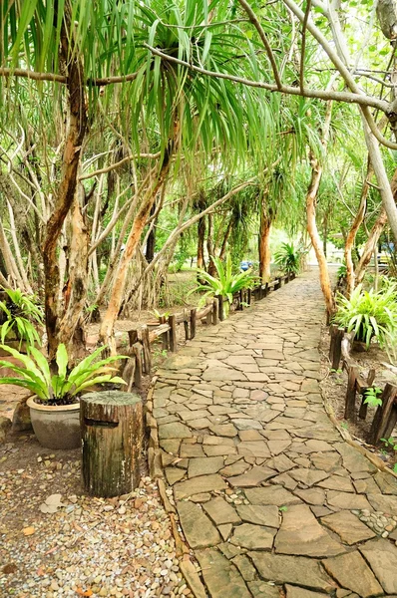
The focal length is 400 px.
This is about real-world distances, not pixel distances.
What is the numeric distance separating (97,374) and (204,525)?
1549mm

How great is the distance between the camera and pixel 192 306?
814 cm

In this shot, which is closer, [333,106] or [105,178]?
[333,106]

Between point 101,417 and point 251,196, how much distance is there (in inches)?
281

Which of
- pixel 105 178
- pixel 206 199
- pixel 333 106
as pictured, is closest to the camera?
pixel 333 106

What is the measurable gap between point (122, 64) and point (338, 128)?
13.0ft

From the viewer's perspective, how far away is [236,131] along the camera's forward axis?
2.15 meters

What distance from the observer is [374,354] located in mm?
5113

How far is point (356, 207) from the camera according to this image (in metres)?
7.88

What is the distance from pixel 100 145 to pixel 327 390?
4.13 meters

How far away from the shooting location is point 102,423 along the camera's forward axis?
2047 mm

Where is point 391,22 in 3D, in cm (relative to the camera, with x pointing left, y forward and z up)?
(-89, 182, 127)

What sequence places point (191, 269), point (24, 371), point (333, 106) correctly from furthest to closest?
point (191, 269) > point (333, 106) > point (24, 371)

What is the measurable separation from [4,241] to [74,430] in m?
2.94

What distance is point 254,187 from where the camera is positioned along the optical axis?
8.15 m

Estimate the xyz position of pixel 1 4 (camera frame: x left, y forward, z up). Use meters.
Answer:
(0.62, 1.24, 0.92)

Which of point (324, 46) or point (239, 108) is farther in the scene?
point (239, 108)

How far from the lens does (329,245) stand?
33.2 m

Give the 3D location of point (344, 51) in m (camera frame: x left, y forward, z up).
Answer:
(-0.79, 2.14, 1.34)

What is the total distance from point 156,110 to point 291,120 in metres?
1.37

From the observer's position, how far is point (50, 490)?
2166 millimetres

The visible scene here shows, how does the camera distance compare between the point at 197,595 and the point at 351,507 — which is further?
the point at 351,507

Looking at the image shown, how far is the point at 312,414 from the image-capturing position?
3.08 metres
